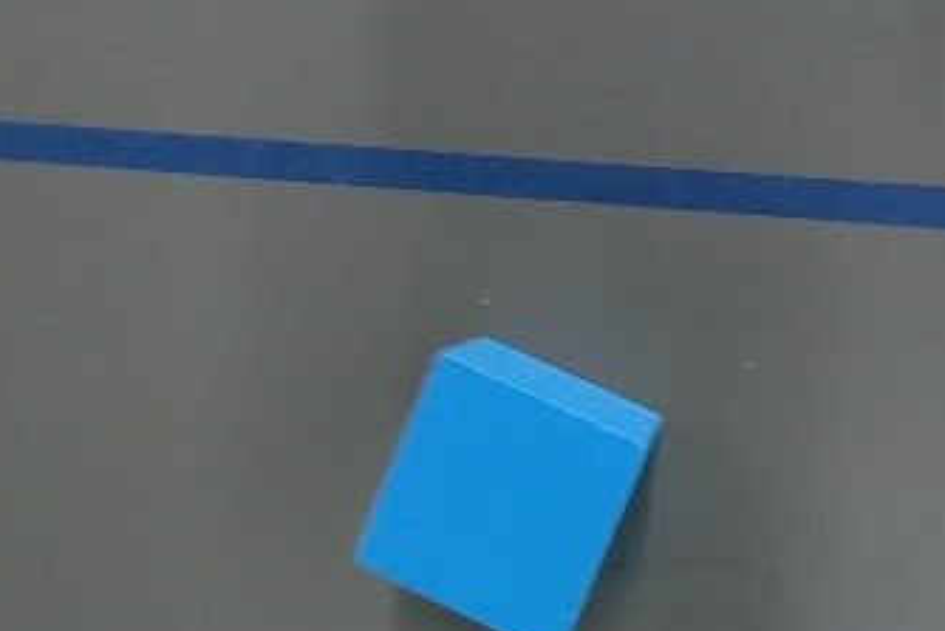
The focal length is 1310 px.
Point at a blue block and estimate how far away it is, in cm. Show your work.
Position in the image: (519, 462)
Endpoints: (400, 446), (613, 537)
Span in the image = √((613 − 400)² + (537 − 446)²) = 232 px
True span ≈ 4.9 cm
Distance from the camera = focal length × true span / span in the image = 1310 × 4.9 / 232 = 27.7 cm
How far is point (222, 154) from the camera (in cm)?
33.3
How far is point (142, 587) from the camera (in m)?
0.337
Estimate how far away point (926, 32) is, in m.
0.314
